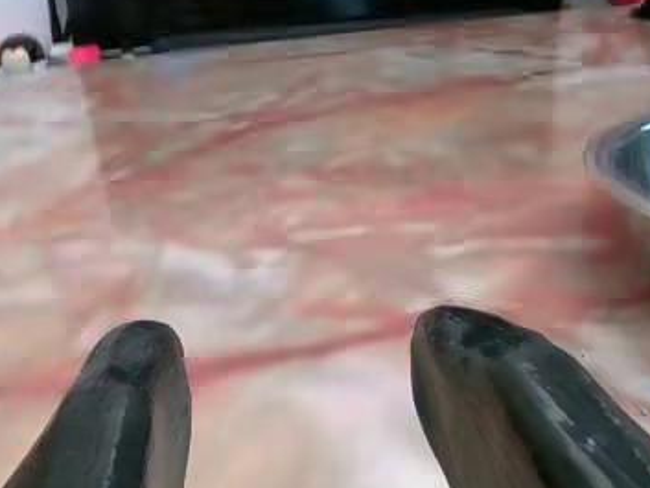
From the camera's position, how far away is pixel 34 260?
33.7 cm

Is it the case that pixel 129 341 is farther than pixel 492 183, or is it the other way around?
pixel 492 183

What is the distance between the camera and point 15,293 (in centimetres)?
30.7

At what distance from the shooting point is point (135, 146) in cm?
51.3

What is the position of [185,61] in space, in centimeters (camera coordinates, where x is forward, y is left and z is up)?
(81.5, 15.4, 20.0)

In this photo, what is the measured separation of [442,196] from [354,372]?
0.165m

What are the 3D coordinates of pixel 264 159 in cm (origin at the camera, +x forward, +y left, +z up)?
(46.4, 3.8, 5.2)

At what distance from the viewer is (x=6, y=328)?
278 millimetres

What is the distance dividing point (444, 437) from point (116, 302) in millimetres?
219

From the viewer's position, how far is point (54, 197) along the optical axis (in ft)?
1.385

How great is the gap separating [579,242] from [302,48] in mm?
566

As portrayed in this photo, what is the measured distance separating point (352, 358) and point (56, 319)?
120 mm

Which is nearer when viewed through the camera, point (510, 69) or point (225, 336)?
point (225, 336)

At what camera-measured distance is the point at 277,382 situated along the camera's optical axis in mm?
239

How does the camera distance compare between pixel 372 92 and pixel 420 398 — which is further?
pixel 372 92

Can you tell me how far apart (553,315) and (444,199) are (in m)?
0.121

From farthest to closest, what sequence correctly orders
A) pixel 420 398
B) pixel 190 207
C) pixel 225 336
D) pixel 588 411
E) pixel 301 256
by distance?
1. pixel 190 207
2. pixel 301 256
3. pixel 225 336
4. pixel 420 398
5. pixel 588 411

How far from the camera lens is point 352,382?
0.238m

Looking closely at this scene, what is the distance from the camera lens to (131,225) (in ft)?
1.225

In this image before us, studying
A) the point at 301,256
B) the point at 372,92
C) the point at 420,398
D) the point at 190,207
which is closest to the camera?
the point at 420,398

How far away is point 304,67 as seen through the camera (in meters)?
0.737

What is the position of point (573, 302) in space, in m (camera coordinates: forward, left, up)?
(0.277, -0.086, -0.021)
